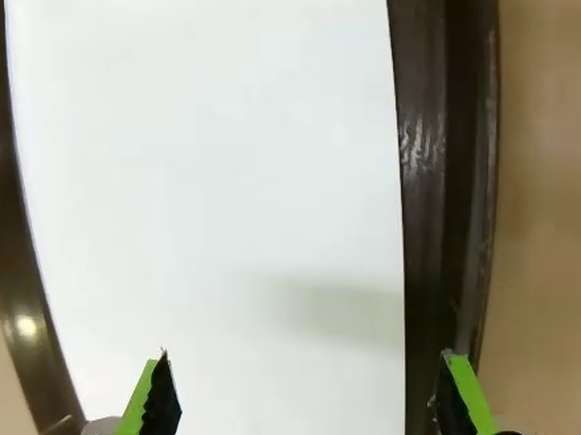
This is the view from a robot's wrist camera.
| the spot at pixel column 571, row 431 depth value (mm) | 156 |
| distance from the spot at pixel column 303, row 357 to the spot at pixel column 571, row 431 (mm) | 120 |
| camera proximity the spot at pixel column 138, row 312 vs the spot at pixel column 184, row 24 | spot at pixel column 184, row 24 |
